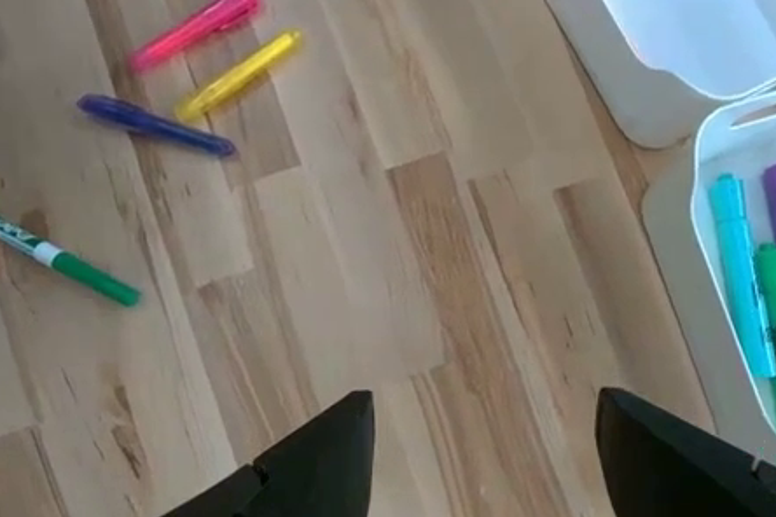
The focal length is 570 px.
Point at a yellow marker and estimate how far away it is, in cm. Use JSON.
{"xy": [243, 72], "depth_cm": 32.6}
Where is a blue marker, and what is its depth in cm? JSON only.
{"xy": [729, 198], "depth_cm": 32.6}
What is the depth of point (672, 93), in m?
0.280
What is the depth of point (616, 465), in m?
0.096
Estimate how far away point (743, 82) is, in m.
0.351
